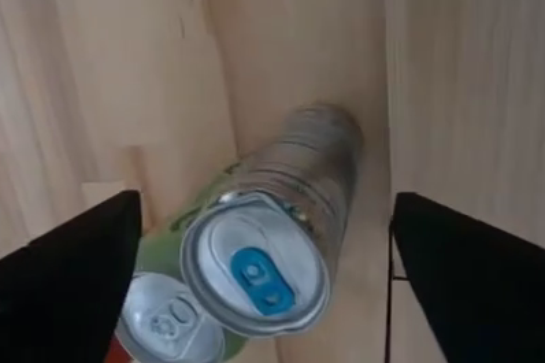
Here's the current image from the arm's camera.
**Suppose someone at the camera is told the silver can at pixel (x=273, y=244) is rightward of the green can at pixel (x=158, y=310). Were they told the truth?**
Yes

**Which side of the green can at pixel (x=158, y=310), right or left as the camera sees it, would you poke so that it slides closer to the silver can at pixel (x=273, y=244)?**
Left

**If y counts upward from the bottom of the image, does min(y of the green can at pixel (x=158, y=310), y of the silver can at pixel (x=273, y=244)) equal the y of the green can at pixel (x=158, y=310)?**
Yes

